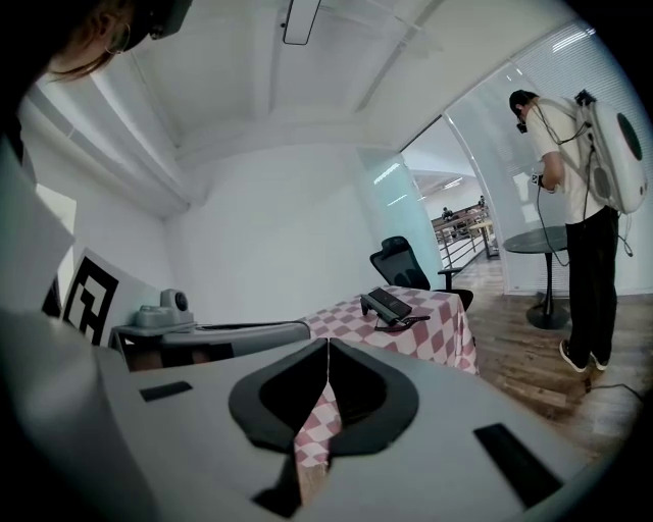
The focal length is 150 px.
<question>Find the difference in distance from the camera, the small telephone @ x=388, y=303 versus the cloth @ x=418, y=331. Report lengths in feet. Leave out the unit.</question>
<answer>0.4</answer>
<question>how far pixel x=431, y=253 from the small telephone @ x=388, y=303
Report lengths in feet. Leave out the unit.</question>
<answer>6.3</answer>
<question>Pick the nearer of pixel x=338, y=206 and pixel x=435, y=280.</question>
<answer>pixel x=338, y=206</answer>
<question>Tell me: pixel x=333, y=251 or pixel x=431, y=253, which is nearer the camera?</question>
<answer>pixel x=333, y=251</answer>
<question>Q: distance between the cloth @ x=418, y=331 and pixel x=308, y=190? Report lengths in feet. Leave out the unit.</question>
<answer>5.3</answer>
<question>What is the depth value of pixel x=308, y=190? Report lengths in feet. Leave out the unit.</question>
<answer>5.2</answer>
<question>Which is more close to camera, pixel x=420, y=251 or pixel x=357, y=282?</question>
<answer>pixel x=357, y=282</answer>
